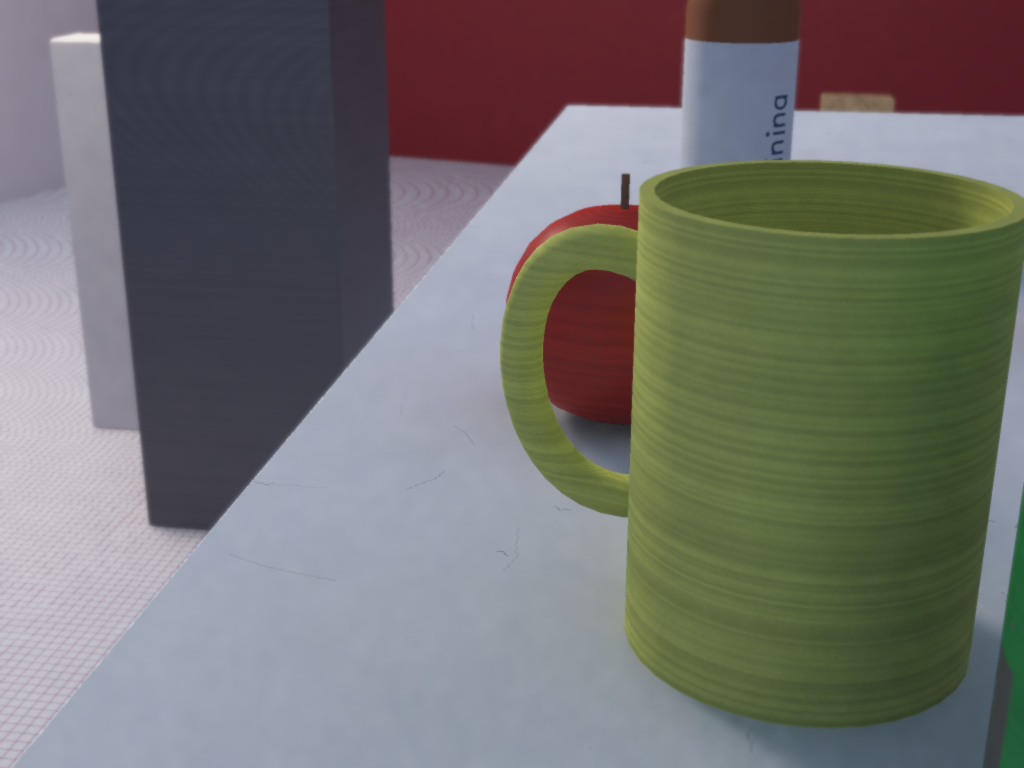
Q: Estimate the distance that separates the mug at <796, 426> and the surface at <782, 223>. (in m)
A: 0.073 metres
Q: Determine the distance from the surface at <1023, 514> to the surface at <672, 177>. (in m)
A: 0.110 metres
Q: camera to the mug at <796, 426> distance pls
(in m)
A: 0.237 metres
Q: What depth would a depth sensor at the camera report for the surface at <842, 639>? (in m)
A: 0.250 metres
